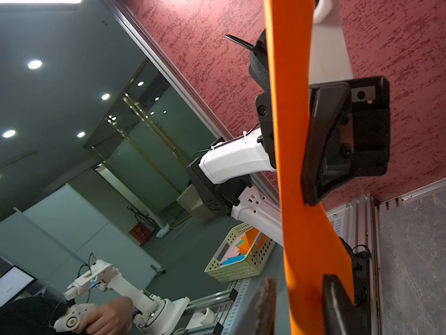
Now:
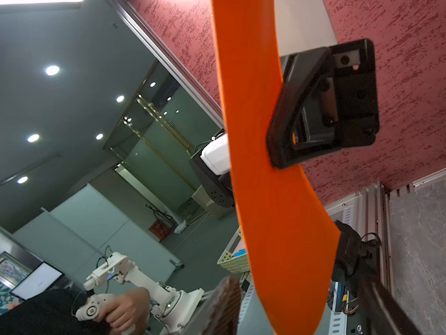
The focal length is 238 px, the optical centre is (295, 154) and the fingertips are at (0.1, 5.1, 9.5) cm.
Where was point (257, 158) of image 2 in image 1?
[292, 195]
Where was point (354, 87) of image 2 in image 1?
[370, 121]
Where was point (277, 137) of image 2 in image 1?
[311, 176]
